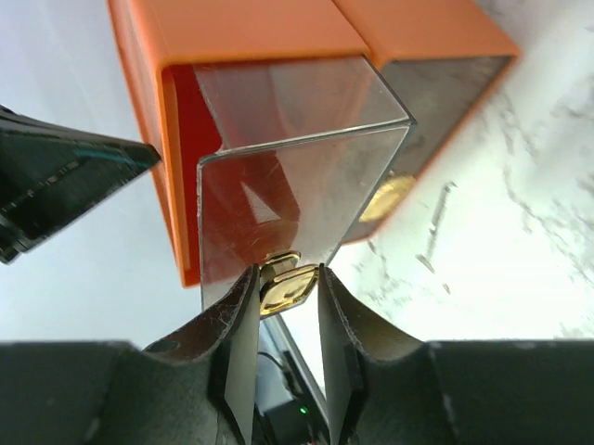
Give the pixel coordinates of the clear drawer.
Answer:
[297,167]

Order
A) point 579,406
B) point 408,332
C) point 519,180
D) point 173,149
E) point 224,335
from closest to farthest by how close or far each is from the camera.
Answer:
point 579,406 → point 224,335 → point 173,149 → point 519,180 → point 408,332

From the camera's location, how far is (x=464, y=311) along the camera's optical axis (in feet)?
0.704

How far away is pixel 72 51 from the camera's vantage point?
1.385 ft

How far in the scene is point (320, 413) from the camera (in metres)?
0.504

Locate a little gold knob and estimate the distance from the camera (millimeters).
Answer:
[286,286], 160 millimeters

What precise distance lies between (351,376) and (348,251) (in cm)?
27.4

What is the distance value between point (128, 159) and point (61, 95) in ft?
1.088

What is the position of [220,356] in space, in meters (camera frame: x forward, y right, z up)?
(0.064, -0.013, -0.024)

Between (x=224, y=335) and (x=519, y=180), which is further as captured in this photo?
(x=519, y=180)

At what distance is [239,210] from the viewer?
11.5 cm

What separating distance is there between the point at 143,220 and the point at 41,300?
21.4 cm

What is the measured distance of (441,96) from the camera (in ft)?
0.506

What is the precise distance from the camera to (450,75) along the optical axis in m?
0.144

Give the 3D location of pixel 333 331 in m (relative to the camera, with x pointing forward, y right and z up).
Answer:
(0.089, 0.009, -0.026)

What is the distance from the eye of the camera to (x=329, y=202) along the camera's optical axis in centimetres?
13.1

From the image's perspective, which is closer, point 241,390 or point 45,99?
point 241,390

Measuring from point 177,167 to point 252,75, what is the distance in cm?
4.6

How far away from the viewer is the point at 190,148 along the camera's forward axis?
0.413 feet
